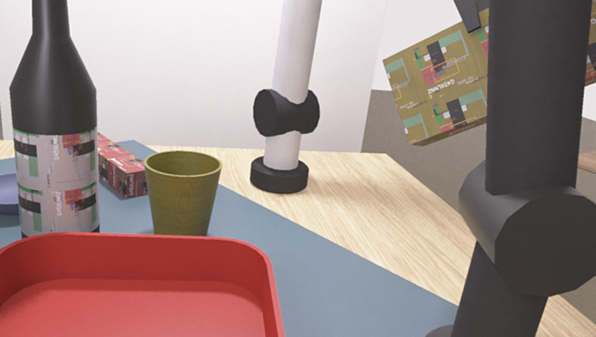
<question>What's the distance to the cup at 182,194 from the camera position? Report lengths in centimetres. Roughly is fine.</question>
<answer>approximately 55 cm</answer>
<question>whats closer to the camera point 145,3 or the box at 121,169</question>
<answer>the box at 121,169</answer>
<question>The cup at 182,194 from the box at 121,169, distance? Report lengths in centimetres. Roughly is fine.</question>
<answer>approximately 19 cm</answer>
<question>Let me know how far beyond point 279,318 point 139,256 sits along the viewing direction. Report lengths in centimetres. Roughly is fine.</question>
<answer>approximately 10 cm</answer>
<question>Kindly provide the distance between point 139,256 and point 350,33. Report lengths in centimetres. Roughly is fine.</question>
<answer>approximately 77 cm</answer>
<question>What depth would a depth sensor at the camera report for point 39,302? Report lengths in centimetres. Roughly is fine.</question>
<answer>approximately 45 cm</answer>
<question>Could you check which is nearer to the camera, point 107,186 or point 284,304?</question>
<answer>point 284,304</answer>
